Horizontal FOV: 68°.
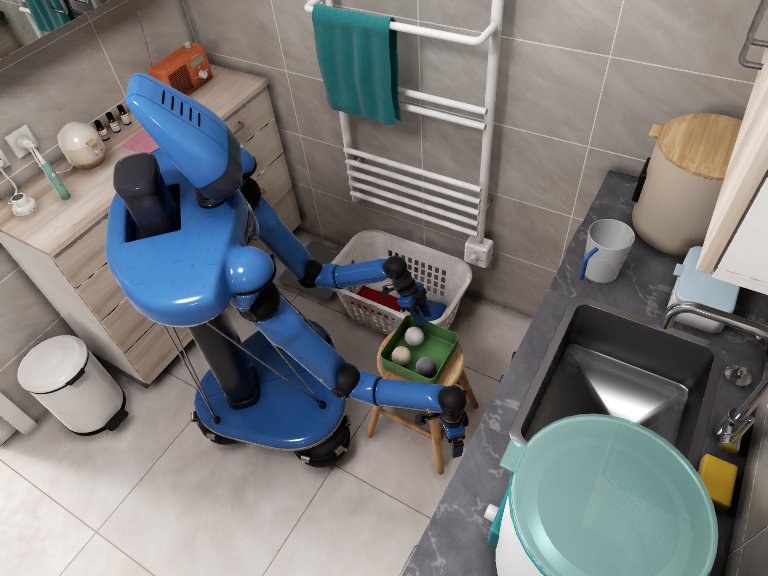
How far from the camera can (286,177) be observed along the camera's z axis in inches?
105.28

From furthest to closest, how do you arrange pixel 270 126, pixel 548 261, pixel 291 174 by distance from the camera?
pixel 291 174 → pixel 270 126 → pixel 548 261

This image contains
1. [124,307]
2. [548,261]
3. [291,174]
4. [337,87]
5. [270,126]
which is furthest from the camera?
[291,174]

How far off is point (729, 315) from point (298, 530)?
1578 millimetres

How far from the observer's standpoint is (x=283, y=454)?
86.18 inches

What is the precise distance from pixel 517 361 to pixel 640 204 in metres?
0.594

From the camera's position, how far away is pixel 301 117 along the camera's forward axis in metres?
2.385

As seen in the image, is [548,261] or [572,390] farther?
[548,261]

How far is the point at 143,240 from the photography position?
135.9cm

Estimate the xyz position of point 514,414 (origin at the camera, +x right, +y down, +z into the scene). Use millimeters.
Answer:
(295, 286, 1282)

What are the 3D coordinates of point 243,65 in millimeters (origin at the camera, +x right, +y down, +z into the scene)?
(-582, -921, 2346)

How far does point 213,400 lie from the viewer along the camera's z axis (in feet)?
6.748

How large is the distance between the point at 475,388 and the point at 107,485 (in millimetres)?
1477

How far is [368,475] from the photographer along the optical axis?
2110 millimetres

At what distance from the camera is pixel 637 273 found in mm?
1522

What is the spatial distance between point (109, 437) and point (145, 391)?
0.227 meters

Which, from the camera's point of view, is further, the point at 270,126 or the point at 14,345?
the point at 270,126

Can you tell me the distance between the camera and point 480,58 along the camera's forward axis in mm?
1771

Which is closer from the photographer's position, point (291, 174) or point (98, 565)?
point (98, 565)

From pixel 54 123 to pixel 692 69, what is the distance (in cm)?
202.7

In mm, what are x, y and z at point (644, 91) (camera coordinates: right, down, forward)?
(728, -549, 1584)

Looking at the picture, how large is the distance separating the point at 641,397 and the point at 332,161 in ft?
5.201

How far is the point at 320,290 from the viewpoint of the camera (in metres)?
2.689
